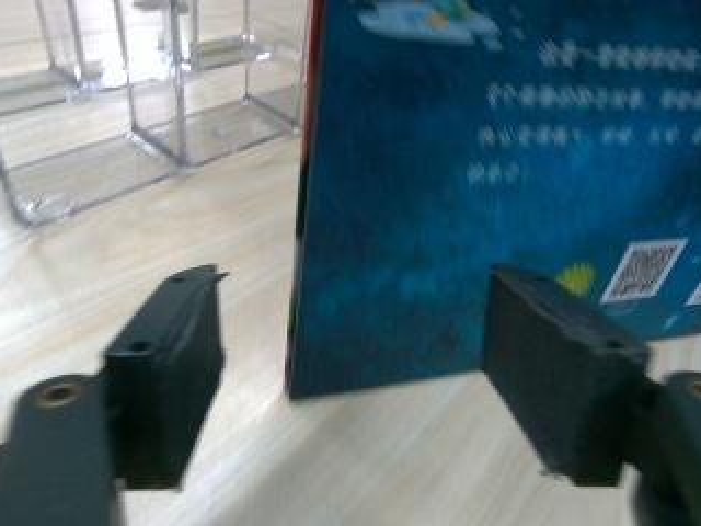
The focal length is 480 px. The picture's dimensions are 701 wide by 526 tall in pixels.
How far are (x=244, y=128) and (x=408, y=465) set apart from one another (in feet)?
0.71

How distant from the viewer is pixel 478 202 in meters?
0.14

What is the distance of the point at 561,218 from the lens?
0.521 ft

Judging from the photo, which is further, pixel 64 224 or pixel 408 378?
pixel 64 224

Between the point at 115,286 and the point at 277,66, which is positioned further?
the point at 277,66

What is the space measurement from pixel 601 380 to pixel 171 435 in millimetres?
64

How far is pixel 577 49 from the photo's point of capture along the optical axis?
5.04 inches

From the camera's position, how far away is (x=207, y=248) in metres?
0.21

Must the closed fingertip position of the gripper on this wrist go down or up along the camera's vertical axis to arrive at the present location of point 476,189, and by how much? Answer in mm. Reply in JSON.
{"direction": "up", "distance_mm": 29}

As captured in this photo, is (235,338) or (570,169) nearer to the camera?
(570,169)

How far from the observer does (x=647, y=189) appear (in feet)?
0.54

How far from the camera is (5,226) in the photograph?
0.632 ft

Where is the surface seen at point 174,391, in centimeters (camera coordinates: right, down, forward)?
(-2.6, 1.9, 6.9)

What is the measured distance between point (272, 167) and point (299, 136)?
41 millimetres

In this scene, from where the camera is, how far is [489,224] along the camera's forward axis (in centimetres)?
15.0

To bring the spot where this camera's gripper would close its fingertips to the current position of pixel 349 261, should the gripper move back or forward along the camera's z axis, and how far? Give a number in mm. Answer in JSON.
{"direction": "forward", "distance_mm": 26}

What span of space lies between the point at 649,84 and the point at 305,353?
0.422 ft

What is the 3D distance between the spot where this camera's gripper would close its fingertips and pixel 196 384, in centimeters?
4.6

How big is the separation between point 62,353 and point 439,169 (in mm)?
137

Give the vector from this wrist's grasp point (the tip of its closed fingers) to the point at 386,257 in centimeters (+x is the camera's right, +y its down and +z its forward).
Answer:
(0.9, -0.9, 3.0)

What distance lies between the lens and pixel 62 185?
218mm

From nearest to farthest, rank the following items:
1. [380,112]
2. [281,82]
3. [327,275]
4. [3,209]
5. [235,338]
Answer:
[380,112] → [327,275] → [235,338] → [3,209] → [281,82]

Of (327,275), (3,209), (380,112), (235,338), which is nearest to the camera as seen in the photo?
(380,112)

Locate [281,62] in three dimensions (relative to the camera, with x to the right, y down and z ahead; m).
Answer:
(-0.056, -0.160, 0.375)

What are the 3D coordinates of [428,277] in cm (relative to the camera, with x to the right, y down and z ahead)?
(2.4, 0.5, 15.3)

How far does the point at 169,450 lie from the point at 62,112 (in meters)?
0.27

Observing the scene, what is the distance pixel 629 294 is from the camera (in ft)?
0.63
